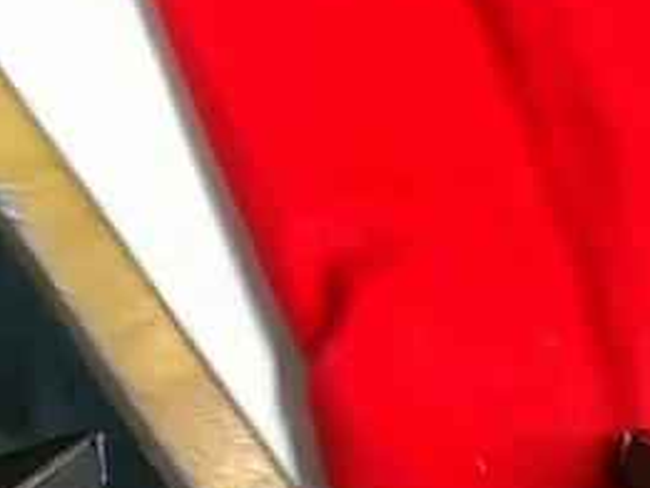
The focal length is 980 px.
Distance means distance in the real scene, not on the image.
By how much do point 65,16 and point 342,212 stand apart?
0.152 ft

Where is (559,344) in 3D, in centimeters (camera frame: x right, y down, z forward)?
(2.5, 1.1, 10.4)

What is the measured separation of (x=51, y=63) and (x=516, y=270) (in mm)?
63

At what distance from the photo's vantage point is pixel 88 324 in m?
0.112

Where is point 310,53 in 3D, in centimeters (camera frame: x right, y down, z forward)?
(-0.2, -2.2, 11.6)

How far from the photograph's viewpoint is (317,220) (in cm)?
10.7

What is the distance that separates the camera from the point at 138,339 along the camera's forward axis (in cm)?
10.9

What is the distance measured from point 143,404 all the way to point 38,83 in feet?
0.143

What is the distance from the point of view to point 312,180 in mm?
109

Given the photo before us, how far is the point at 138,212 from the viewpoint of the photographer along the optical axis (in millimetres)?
115

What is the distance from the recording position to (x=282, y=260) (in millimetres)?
107

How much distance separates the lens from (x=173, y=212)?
0.376 ft

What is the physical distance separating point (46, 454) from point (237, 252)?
0.032m

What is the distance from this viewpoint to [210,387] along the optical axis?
105 mm

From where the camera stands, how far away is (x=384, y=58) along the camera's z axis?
0.383ft

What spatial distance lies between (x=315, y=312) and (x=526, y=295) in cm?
2.3

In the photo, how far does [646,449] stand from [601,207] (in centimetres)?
2.9

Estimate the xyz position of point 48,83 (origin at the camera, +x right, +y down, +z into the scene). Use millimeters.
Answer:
(-34, -20, 123)
